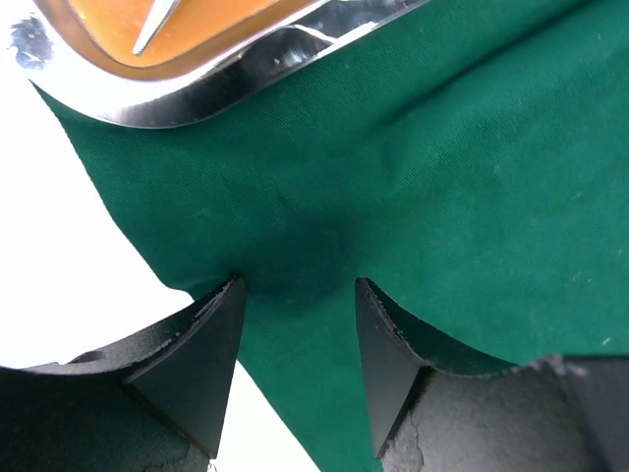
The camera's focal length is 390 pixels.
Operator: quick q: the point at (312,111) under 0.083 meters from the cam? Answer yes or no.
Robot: No.
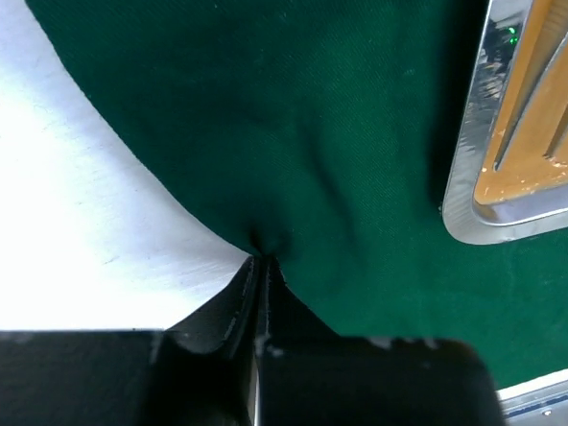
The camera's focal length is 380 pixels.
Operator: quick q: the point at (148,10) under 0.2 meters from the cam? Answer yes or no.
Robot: Yes.
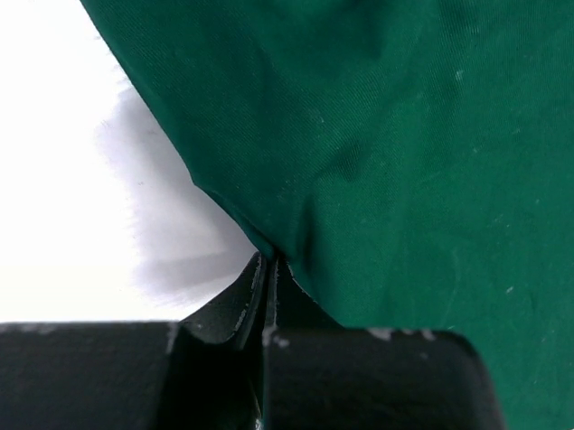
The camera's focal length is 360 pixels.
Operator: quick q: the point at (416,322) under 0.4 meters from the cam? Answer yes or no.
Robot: Yes.
